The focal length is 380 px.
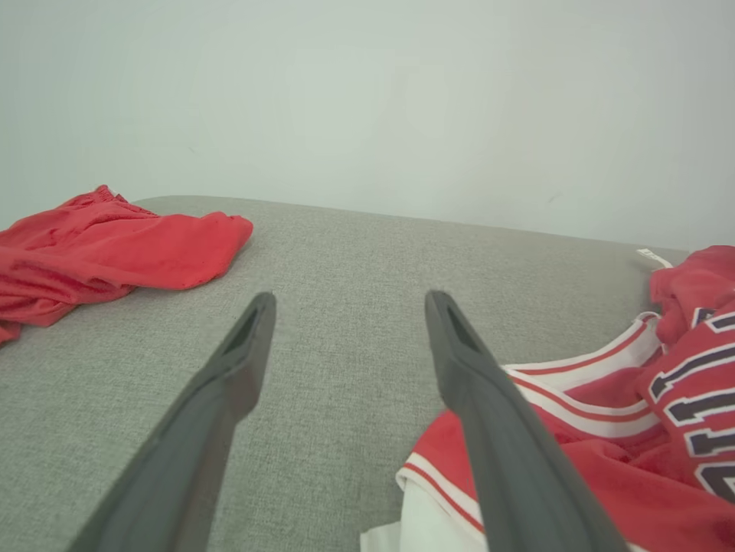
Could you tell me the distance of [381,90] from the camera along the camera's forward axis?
21.55 inches

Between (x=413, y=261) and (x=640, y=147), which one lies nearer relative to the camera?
(x=413, y=261)

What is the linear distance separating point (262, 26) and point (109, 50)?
23.4 cm

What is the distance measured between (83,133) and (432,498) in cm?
73.0

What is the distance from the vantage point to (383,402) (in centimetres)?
21.2

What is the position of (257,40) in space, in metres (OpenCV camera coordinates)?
(-0.154, -0.331, 0.520)

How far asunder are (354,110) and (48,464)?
1.773ft

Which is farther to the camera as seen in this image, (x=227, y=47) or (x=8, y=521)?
(x=227, y=47)

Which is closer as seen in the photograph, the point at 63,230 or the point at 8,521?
the point at 8,521

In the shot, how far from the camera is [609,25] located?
0.501m

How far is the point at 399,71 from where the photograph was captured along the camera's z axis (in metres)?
0.536

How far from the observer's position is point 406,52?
0.524 meters

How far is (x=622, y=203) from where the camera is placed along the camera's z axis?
0.613 m

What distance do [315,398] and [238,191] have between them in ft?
1.648

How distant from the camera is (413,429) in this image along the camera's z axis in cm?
20.0

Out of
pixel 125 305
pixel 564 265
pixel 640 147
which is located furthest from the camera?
pixel 640 147

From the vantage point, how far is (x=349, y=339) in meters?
0.249

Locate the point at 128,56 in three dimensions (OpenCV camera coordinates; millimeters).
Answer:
(-352, -325, 527)

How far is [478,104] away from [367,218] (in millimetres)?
270

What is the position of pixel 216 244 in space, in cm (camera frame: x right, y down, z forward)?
(-12.6, -2.6, 30.2)

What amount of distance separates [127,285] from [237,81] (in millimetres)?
410

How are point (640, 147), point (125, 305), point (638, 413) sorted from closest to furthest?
point (638, 413) < point (125, 305) < point (640, 147)

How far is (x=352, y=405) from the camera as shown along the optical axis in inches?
8.19
